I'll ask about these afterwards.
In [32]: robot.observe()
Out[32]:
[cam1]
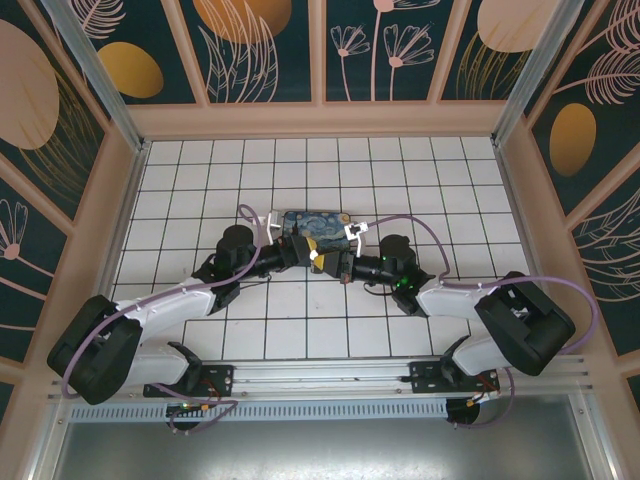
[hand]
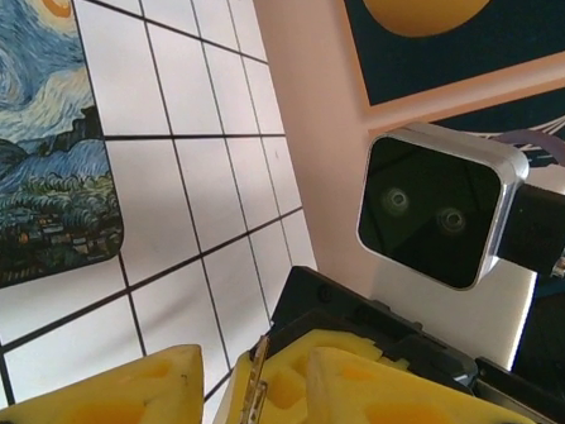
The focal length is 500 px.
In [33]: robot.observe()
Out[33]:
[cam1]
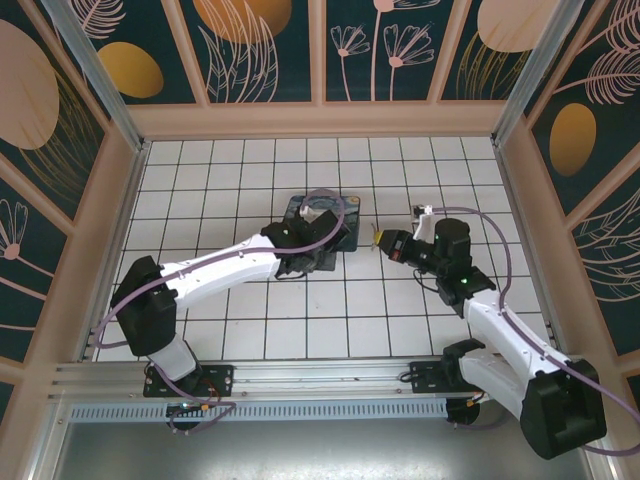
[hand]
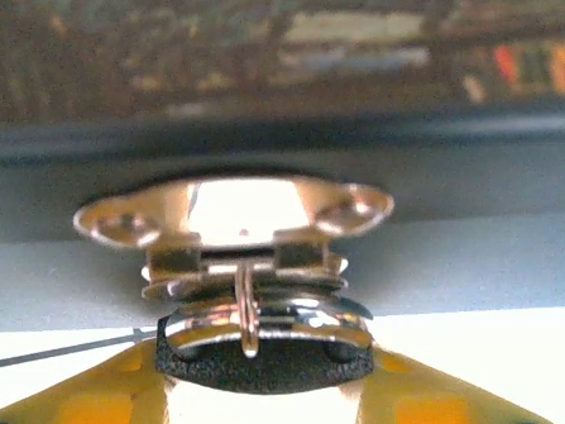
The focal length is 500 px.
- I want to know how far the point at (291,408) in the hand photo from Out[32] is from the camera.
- About 0.124 m
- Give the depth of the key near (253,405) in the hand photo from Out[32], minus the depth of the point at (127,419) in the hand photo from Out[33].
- 0.052 m
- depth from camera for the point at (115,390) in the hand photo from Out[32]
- About 0.072 m
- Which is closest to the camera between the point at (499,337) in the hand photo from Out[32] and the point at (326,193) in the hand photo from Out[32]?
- The point at (499,337) in the hand photo from Out[32]
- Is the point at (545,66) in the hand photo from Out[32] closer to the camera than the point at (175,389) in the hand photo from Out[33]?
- No
